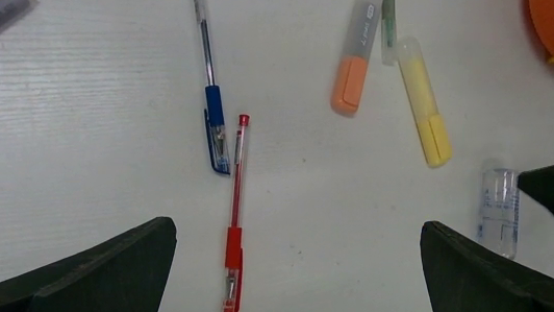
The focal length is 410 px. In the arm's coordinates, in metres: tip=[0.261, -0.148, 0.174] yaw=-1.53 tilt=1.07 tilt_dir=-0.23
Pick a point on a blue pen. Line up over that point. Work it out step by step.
Blue pen: at (213, 117)
Going straight down, the gripper lands at: (205, 227)
Offset right in the image ≈ 0.001 m
Offset up in the image ≈ 0.079 m
Image right, in the arm's axes = (cos(yaw), sin(yaw)) = (cos(-1.53), sin(-1.53)) = (0.041, -0.999)
Image up, in the arm's axes = (-sin(yaw), cos(yaw)) = (0.999, 0.041)
Move = offset right · image right + offset up · image up = 0.001 · (0.041, -0.999) + 0.079 · (0.999, 0.041) = (0.079, 0.002) m
New position = tip + move = (0.261, -0.148) + (0.079, 0.002) = (0.340, -0.146) m
Length of the move = √(0.079² + 0.002²) = 0.079 m
Lined up before the move (within 0.02 m)? 0.079 ≥ 0.02, so no
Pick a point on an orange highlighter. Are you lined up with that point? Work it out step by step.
Orange highlighter: at (367, 13)
Going straight down, the gripper lands at: (205, 227)
Offset right in the image ≈ 0.127 m
Offset up in the image ≈ 0.184 m
Image right, in the arm's axes = (cos(yaw), sin(yaw)) = (cos(-1.53), sin(-1.53)) = (0.041, -0.999)
Image up, in the arm's axes = (-sin(yaw), cos(yaw)) = (0.999, 0.041)
Move = offset right · image right + offset up · image up = 0.127 · (0.041, -0.999) + 0.184 · (0.999, 0.041) = (0.189, -0.119) m
New position = tip + move = (0.261, -0.148) + (0.189, -0.119) = (0.450, -0.267) m
Length of the move = √(0.189² + (-0.119)²) = 0.223 m
Lined up (within 0.02 m)? 0.223 ≥ 0.02, so no
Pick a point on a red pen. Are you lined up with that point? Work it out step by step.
Red pen: at (234, 232)
Going straight down, the gripper lands at: (205, 227)
Offset right in the image ≈ 0.020 m
Offset up in the image ≈ -0.003 m
Image right, in the arm's axes = (cos(yaw), sin(yaw)) = (cos(-1.53), sin(-1.53)) = (0.041, -0.999)
Image up, in the arm's axes = (-sin(yaw), cos(yaw)) = (0.999, 0.041)
Move = offset right · image right + offset up · image up = 0.020 · (0.041, -0.999) + (-0.003) · (0.999, 0.041) = (-0.002, -0.020) m
New position = tip + move = (0.261, -0.148) + (-0.002, -0.020) = (0.259, -0.168) m
Length of the move = √((-0.002)² + (-0.020)²) = 0.02010 m
Lined up (within 0.02 m)? 0.02010 ≥ 0.02, so no
